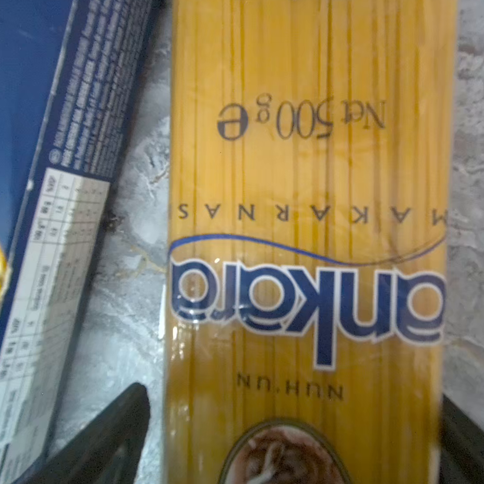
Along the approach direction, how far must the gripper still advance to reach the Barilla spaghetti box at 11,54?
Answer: Roughly 25mm ahead of the tips.
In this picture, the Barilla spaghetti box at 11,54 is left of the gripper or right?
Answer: Left, I think.
